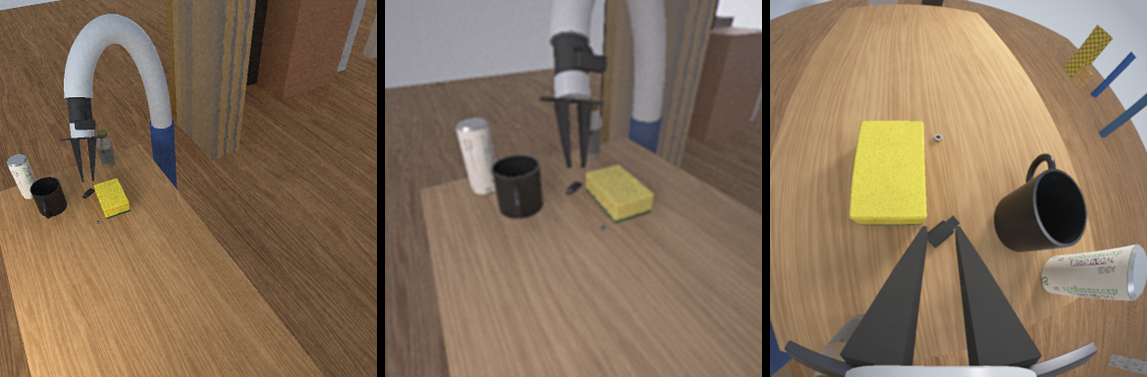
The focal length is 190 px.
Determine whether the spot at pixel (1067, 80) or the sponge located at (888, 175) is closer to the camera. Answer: the sponge located at (888, 175)
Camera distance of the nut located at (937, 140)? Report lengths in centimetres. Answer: about 23.8 cm
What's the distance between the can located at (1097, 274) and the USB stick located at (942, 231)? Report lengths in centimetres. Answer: about 16.9 cm
